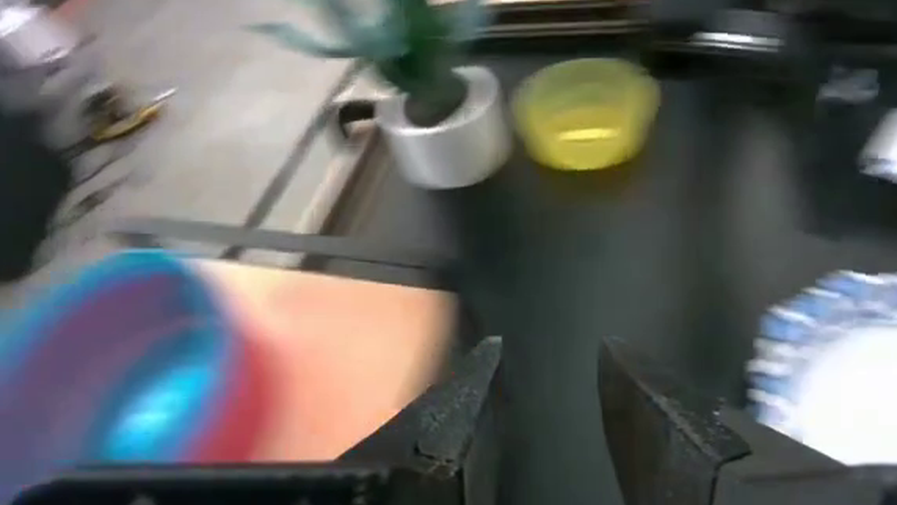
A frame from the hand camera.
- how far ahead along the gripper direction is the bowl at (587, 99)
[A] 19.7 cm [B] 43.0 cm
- B
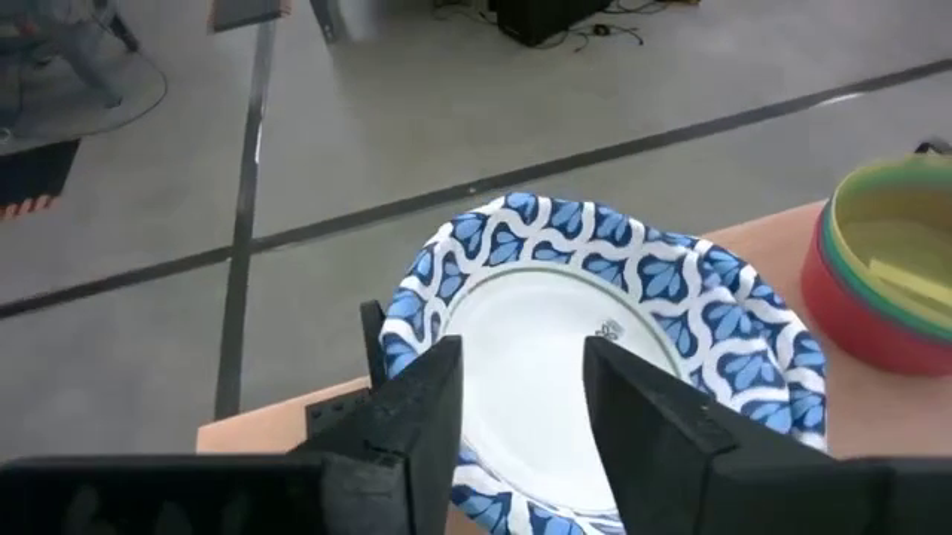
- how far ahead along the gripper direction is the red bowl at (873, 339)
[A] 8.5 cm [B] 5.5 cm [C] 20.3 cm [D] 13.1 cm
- D
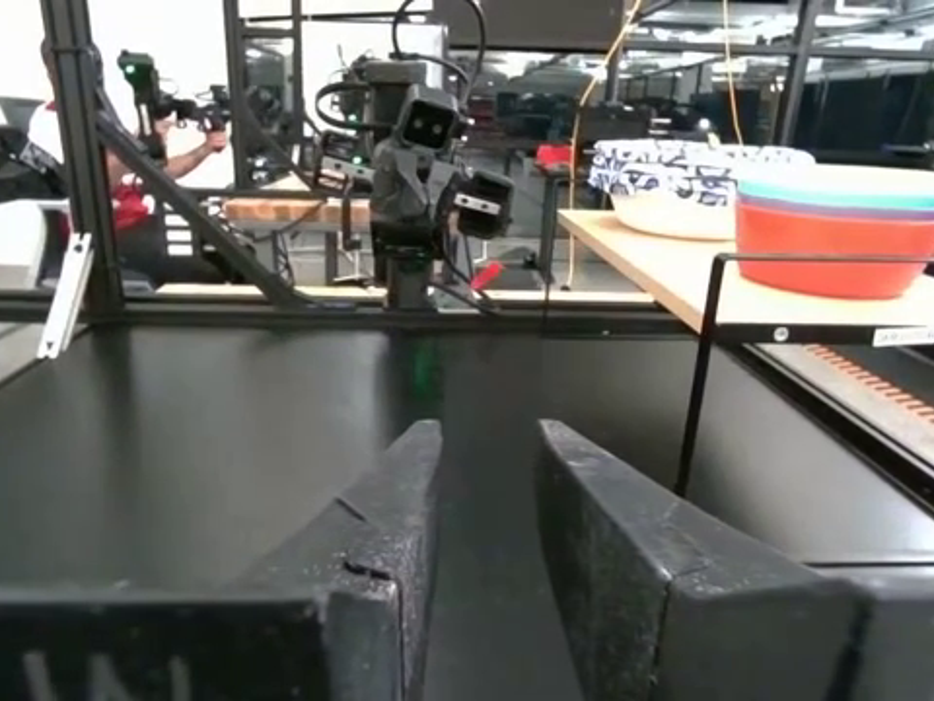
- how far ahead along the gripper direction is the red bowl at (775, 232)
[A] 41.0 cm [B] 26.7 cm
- B
